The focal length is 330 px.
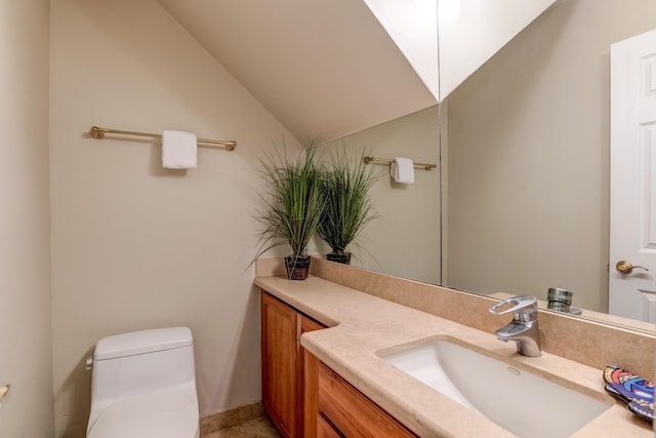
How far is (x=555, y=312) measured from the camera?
94cm

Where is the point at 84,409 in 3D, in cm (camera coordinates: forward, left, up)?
(163, 122, -95)

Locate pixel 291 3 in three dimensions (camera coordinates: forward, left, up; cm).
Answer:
(131, 15, 87)

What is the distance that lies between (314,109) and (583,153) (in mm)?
1282

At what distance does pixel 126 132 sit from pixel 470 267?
178 centimetres

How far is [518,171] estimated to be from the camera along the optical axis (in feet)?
3.75

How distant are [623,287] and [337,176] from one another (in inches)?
54.5

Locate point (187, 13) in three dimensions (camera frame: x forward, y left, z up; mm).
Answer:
(1738, 754, 1096)

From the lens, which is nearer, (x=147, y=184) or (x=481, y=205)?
(x=481, y=205)

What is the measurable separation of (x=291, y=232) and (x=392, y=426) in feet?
4.31

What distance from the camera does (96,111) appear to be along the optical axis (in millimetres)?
1650

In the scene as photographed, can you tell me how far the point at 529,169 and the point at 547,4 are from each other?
54cm

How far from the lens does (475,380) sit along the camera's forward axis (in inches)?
37.7

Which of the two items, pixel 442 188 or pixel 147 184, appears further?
pixel 147 184

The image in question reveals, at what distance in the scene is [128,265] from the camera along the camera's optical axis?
1.73m

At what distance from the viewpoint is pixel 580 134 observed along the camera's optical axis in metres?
0.97

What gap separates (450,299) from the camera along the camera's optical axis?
48.3 inches

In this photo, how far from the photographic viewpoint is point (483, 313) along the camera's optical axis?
1.11 meters

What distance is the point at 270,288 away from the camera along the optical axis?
71.3 inches

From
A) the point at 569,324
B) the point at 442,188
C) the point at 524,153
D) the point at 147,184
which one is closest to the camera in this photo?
the point at 569,324

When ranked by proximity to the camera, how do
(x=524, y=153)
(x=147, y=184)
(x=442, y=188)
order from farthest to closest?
(x=147, y=184), (x=442, y=188), (x=524, y=153)

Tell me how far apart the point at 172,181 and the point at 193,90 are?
54 cm

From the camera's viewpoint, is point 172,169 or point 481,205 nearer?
point 481,205
